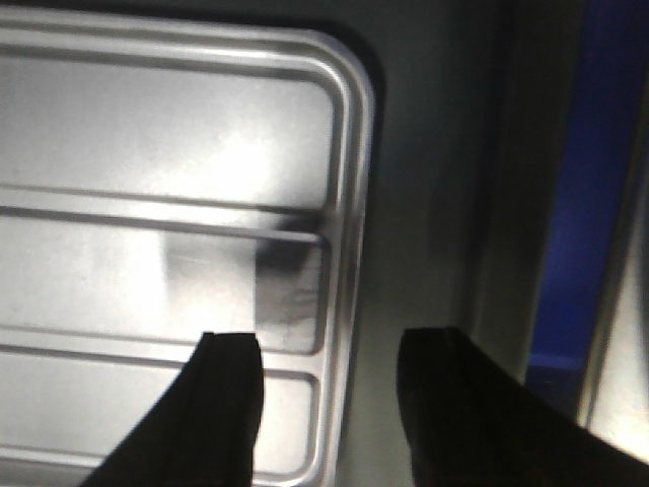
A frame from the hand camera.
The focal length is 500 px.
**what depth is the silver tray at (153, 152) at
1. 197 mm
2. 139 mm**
2.

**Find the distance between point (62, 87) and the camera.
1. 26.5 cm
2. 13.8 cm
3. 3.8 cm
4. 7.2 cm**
2.

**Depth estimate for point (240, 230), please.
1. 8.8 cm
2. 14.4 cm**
2.

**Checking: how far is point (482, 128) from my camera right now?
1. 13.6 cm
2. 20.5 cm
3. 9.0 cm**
1.

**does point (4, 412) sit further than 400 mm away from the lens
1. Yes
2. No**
2.

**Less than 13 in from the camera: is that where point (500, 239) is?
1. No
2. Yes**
2.

